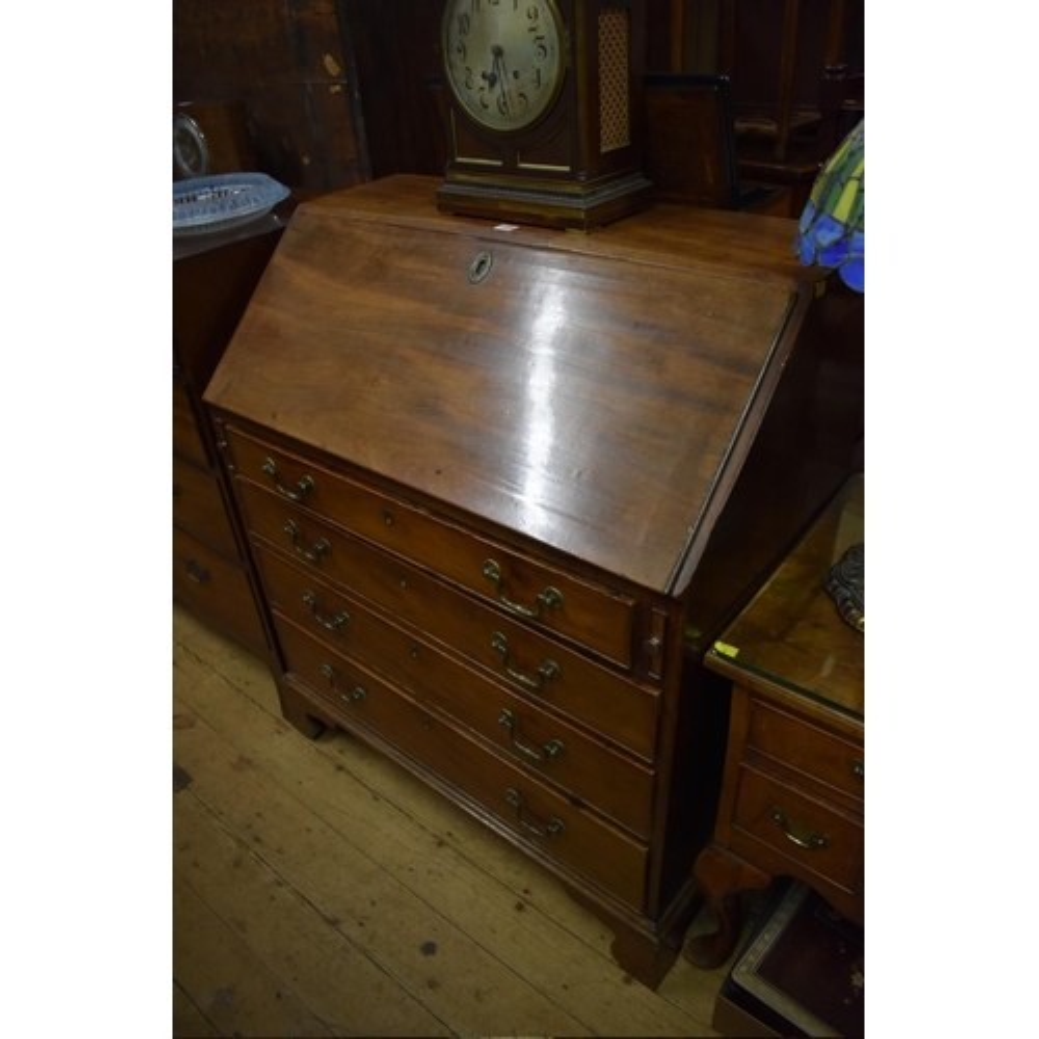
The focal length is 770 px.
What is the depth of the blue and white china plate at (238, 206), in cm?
160.0
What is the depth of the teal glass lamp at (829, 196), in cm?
73.1
